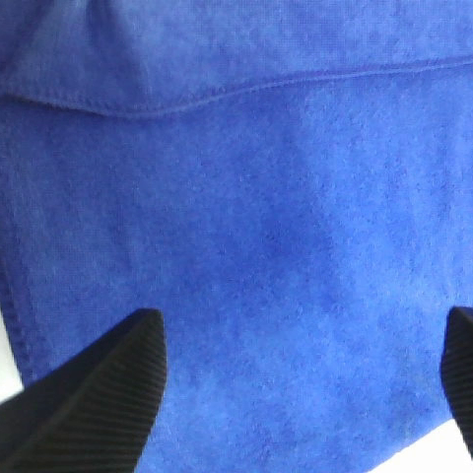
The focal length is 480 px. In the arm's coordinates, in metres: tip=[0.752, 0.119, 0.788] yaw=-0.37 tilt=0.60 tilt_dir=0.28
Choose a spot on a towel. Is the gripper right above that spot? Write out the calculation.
Towel: at (315, 227)
Spot straight below the gripper: (218, 300)
Offset right in the image ≈ 0.041 m
Offset up in the image ≈ 0.025 m
Image right, in the arm's axes = (cos(yaw), sin(yaw)) = (cos(-0.37), sin(-0.37)) = (0.932, -0.362)
Image up, in the arm's axes = (-sin(yaw), cos(yaw)) = (0.362, 0.932)
Move = offset right × image right + offset up × image up = 0.041 × (0.932, -0.362) + 0.025 × (0.362, 0.932) = (0.047, 0.008) m
Goal = tip + move = (0.752, 0.119) + (0.047, 0.008) = (0.799, 0.127) m
Distance to move = √(0.047² + 0.008²) = 0.048 m
Lined up (within 0.02 m)? 0.048 ≥ 0.02, so no
